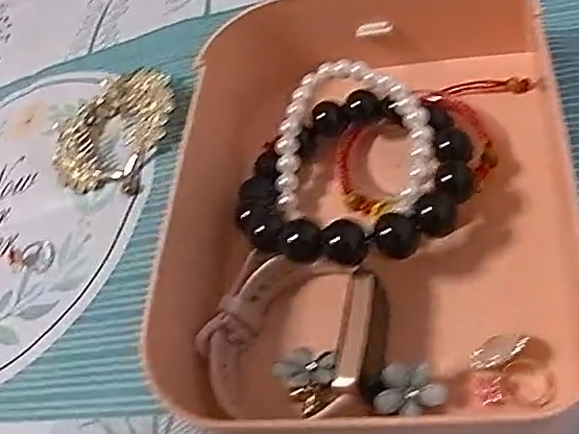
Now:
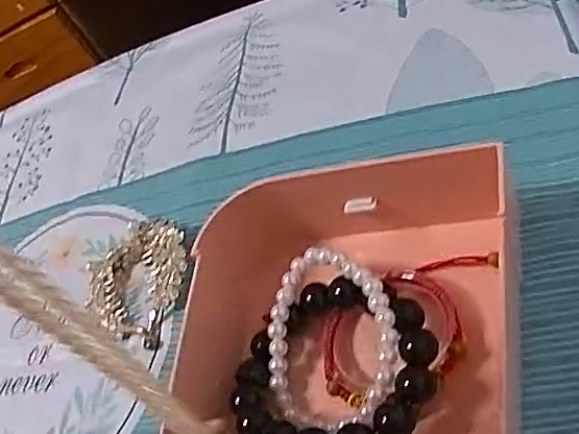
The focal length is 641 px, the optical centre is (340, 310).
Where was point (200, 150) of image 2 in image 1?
[181, 14]
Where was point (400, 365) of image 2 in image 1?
[435, 163]
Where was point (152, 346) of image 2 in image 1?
[132, 191]
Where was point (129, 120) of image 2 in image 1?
out of view
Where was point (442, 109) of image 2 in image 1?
out of view
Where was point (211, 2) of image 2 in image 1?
out of view
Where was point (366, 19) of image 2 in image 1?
out of view
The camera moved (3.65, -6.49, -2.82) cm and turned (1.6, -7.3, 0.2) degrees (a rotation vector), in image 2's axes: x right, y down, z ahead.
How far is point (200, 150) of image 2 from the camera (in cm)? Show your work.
Same point in image 1: (181, 14)
Lens distortion: too large to triangulate
Depth by eye ≈ 38.2 cm
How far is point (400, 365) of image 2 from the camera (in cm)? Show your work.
Same point in image 1: (435, 163)
Lens distortion: small
Without the rotation = (435, 163) rotated by (-1.6, 7.3, -0.2) degrees = (519, 177)
Shift in y = 177 − 365 = -188 px
Pixels from centre = 177 − 310 = -133 px
Depth = (focal length × move down − pixels from centre × move ahead) / shift = (641 × (-6.49) − (-133) × (-2.82)) / (-188) = (-4160.09 − 375.06) / (-188) = -4535.15 / (-188) = 24.1 cm
